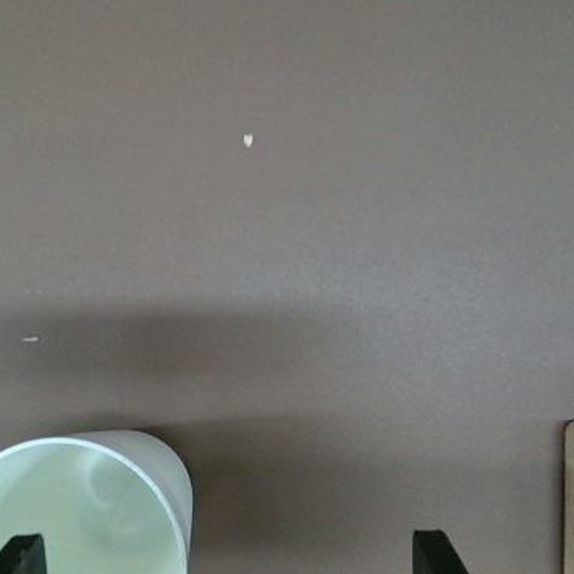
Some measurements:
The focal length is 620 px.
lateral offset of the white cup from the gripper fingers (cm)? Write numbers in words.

Six centimetres to the left

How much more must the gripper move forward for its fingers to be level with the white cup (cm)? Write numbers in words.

Ten centimetres

